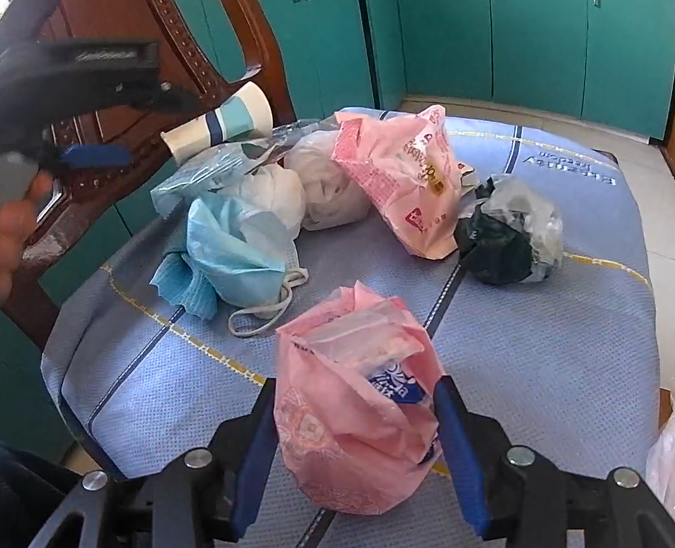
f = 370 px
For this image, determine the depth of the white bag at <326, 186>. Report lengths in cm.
24.5 centimeters

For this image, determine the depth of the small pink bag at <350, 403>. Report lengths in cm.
10.1 centimeters

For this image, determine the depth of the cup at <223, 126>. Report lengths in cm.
25.0 centimeters

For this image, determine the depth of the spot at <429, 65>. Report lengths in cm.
153.3 centimeters

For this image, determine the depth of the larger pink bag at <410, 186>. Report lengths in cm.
20.9 centimeters

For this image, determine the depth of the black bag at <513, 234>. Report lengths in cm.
18.3 centimeters

